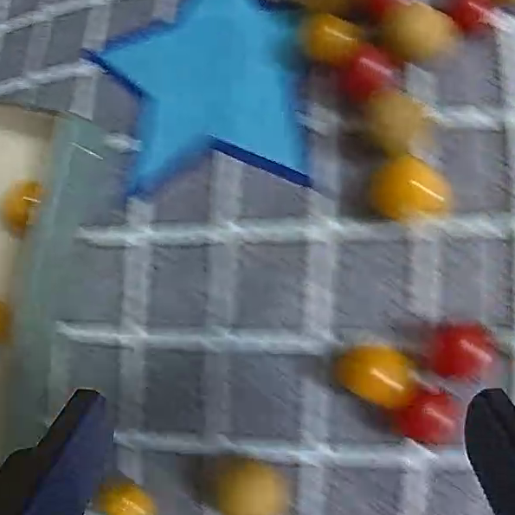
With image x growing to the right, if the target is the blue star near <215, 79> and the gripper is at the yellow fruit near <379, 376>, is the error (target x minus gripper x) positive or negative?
Negative
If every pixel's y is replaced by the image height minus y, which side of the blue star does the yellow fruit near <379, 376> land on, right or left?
Right
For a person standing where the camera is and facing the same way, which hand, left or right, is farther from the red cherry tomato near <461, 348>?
Left
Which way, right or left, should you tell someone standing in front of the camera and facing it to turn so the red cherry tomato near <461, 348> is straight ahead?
Left
